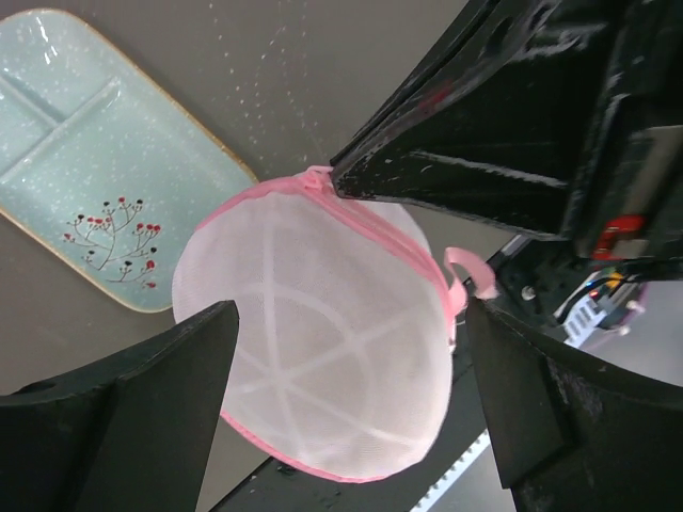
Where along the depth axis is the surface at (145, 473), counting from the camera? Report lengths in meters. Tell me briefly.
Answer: The camera is separated from the surface at (145, 473) by 0.085 m.
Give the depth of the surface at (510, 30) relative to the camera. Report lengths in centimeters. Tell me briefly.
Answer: The estimated depth of the surface at (510, 30) from the camera is 8.9 cm.
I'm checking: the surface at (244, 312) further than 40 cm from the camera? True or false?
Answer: false
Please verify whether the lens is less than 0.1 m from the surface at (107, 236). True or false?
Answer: false
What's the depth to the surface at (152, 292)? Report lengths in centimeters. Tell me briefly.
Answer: The surface at (152, 292) sits 30.3 cm from the camera.
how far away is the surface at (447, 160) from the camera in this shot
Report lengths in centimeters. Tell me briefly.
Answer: The surface at (447, 160) sits 12.8 cm from the camera.
